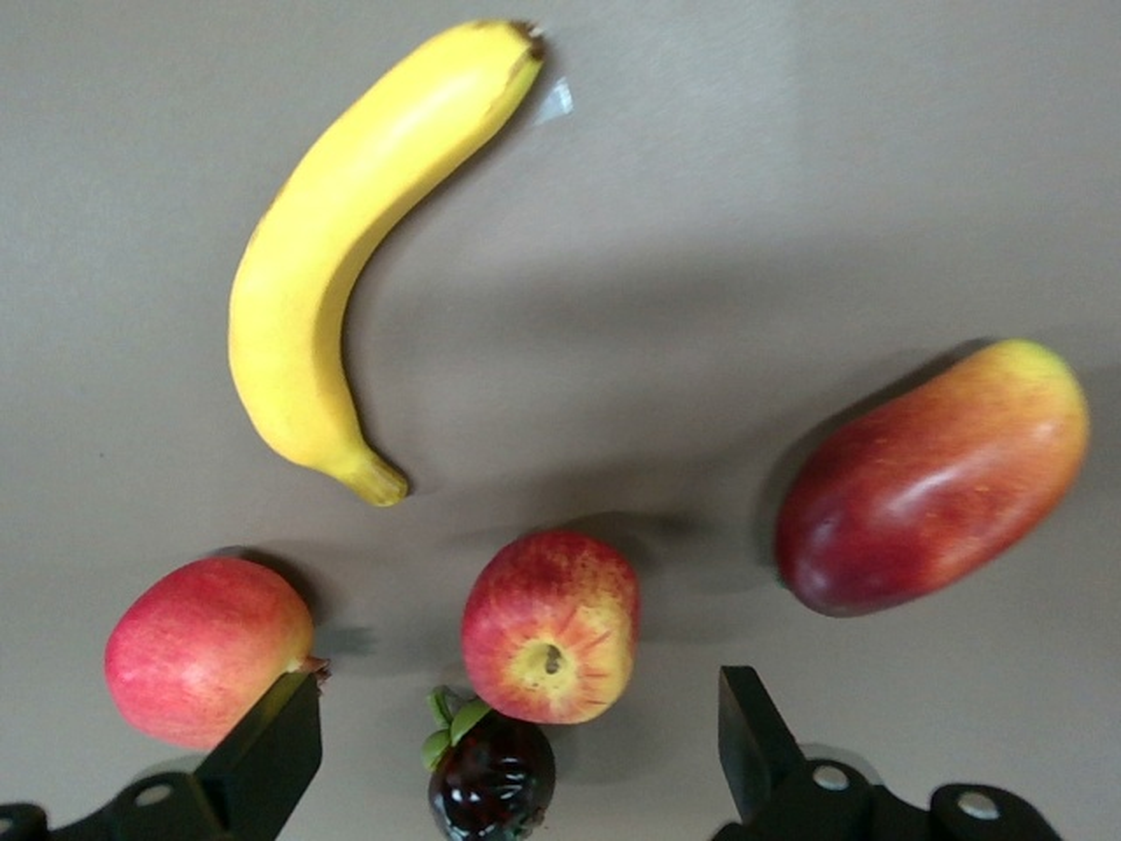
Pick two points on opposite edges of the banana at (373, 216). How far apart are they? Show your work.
Actual size ≈ 16.2 cm
Edge pixels: (296, 463), (429, 38)
Size in pixels = √((429 - 296)² + (463 - 38)²) = 445 px
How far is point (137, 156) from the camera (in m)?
0.26
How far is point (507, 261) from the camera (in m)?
0.26
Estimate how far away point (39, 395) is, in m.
0.30
